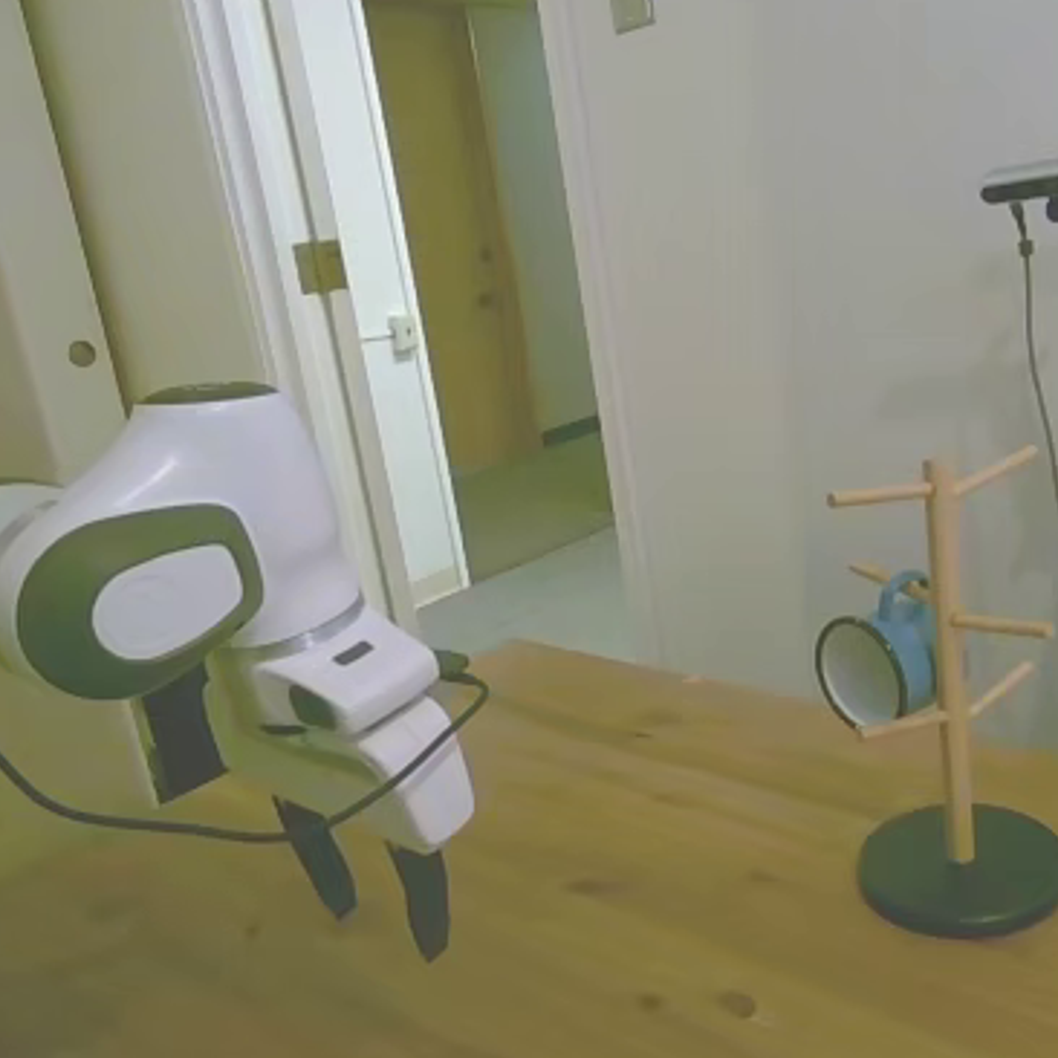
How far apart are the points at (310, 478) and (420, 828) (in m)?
0.192
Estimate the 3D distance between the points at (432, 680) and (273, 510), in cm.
12.2
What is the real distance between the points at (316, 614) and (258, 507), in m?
0.067
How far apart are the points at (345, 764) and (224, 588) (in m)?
0.137
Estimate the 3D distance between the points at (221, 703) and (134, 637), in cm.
18.3
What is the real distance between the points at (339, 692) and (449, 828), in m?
0.096
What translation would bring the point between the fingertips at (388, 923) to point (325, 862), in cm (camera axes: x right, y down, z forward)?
-4.2, -3.5, 0.8
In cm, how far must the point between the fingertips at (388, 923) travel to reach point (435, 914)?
5.6
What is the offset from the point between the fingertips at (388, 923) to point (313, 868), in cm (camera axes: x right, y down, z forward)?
-4.9, -3.2, 0.7
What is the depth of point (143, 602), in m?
0.517
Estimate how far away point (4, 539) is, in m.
0.536
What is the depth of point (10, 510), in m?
0.560
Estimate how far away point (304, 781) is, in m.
0.660
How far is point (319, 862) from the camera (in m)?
0.712
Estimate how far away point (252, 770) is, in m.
0.696
